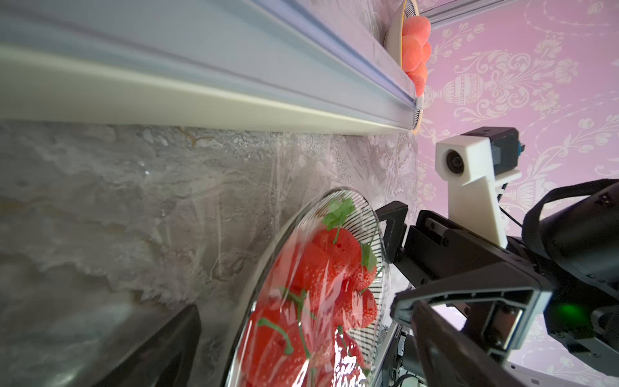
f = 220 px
1. Under 18 in from the camera, the surface at x=376, y=155?
Yes.
2. Who's closer to the camera, the surface at x=510, y=157 or the surface at x=199, y=373? Use a full sentence.
Between the surface at x=510, y=157 and the surface at x=199, y=373, the lens is nearest to the surface at x=199, y=373.
3. Between the surface at x=123, y=163 and the surface at x=489, y=108, which is at greater depth? Use a full sentence.
When the surface at x=123, y=163 and the surface at x=489, y=108 are compared by camera distance, the farther is the surface at x=489, y=108.
